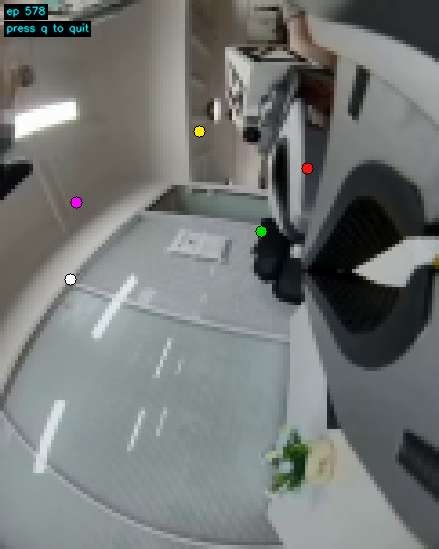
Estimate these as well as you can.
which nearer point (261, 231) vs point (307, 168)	point (307, 168)
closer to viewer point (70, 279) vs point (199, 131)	point (70, 279)
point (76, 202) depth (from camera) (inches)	70.8
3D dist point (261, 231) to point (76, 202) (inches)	99.9
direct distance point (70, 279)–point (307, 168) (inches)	65.9
